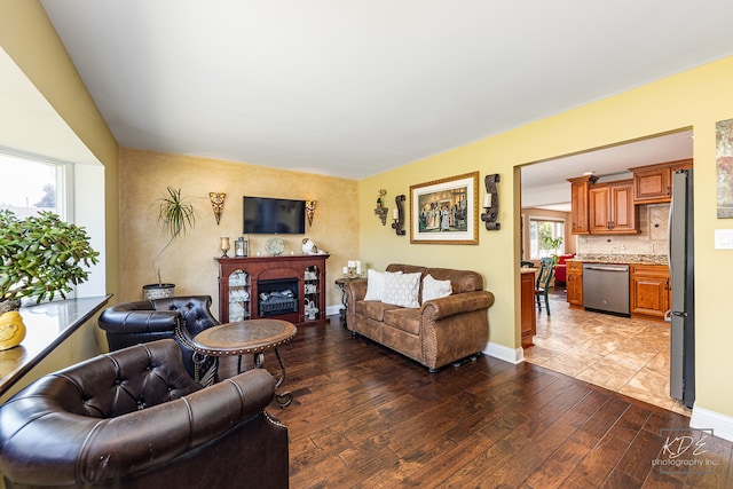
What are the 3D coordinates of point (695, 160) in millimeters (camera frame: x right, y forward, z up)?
(2262, 2008, 574)

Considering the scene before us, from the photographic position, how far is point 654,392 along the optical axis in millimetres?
2455

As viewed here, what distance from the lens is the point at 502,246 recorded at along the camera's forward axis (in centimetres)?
321

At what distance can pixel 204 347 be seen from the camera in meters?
2.04

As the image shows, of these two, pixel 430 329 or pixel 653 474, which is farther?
pixel 430 329

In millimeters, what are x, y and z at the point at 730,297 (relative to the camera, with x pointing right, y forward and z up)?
(2349, 1889, -340)

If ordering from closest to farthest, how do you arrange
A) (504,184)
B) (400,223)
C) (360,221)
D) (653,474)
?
1. (653,474)
2. (504,184)
3. (400,223)
4. (360,221)

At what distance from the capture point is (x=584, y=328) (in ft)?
14.1

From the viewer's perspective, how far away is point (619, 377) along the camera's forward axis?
2.74 meters

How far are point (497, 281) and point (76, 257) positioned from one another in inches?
135

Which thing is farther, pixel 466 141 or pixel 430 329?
pixel 466 141

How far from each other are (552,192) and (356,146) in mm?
5058

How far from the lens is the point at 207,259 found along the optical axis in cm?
407

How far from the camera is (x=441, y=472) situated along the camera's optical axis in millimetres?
1643

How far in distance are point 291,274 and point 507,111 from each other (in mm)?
3445

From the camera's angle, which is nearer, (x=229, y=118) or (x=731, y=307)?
(x=731, y=307)

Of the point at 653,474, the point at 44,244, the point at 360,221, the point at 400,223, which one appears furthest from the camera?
the point at 360,221

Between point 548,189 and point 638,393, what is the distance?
16.3ft

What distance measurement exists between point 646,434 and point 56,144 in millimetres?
4535

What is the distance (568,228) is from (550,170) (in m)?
5.53

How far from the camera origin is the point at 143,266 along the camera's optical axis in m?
3.66

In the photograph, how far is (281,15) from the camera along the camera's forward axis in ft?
5.06

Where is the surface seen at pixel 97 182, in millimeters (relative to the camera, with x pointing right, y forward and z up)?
(-2464, 2682, 567)
